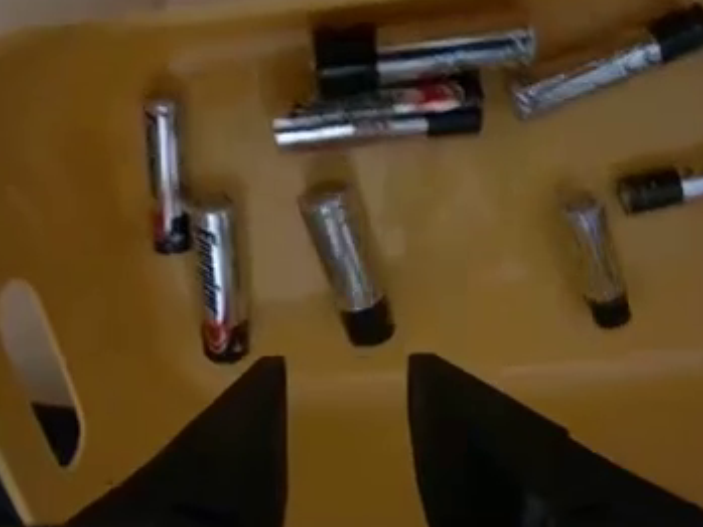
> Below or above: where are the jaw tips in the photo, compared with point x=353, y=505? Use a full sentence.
In the photo, the jaw tips are above point x=353, y=505.
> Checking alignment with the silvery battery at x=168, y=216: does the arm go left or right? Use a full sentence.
Relative to the gripper, the silvery battery at x=168, y=216 is on the left.
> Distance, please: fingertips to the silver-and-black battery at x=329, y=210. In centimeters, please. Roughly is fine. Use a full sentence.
From the fingertips, the distance to the silver-and-black battery at x=329, y=210 comes to 7 centimeters.
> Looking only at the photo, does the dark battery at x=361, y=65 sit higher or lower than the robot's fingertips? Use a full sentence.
The dark battery at x=361, y=65 is higher in the photo.
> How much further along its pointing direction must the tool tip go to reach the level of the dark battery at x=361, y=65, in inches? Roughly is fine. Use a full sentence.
Along the tool axis, the dark battery at x=361, y=65 sits beyond the tool tip by 2 inches.
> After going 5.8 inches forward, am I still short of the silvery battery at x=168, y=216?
no
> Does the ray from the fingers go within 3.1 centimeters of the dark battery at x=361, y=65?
no
